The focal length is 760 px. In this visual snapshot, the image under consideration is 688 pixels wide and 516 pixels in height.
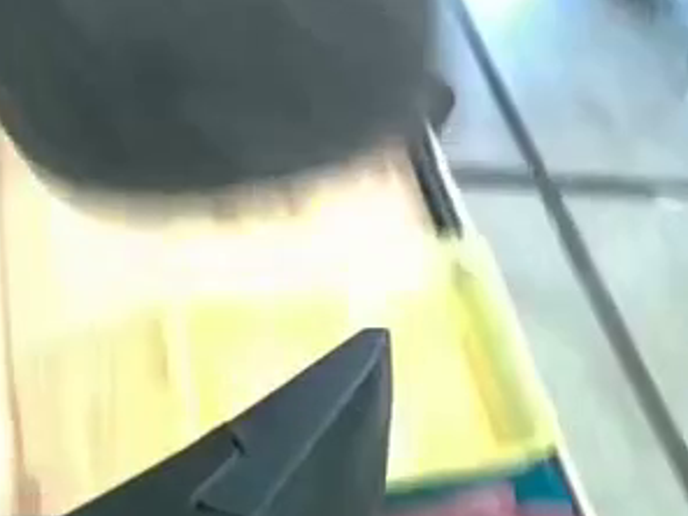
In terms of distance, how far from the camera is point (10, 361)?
1.681 ft

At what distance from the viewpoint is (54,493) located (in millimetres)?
475

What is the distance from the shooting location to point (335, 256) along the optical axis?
656mm

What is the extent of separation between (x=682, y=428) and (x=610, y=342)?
28.4cm

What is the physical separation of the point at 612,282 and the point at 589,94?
0.916 m

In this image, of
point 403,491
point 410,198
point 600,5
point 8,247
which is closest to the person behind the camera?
point 403,491

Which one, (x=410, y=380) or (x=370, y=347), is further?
(x=410, y=380)

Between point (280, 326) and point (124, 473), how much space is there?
0.502ft

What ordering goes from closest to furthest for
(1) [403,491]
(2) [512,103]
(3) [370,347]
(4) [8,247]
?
(3) [370,347] → (1) [403,491] → (4) [8,247] → (2) [512,103]

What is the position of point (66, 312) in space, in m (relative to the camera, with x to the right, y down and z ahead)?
(-0.178, 0.036, 0.544)

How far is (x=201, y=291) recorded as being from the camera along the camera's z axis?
0.589 m

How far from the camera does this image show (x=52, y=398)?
0.507 metres

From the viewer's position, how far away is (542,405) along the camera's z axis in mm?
571

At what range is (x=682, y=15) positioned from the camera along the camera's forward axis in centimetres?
341.6

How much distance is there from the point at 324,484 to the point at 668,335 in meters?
2.149

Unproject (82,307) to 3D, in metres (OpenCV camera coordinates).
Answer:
(-0.170, 0.033, 0.550)

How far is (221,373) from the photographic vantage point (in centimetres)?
55.6

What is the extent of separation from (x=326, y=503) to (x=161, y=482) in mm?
17

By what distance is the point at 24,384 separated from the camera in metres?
0.507

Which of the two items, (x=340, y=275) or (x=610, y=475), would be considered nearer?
(x=340, y=275)

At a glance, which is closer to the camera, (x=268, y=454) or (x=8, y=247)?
(x=268, y=454)

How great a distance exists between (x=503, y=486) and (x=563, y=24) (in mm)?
2770

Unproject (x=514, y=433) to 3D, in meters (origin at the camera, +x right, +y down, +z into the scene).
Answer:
(0.132, 0.135, 0.571)
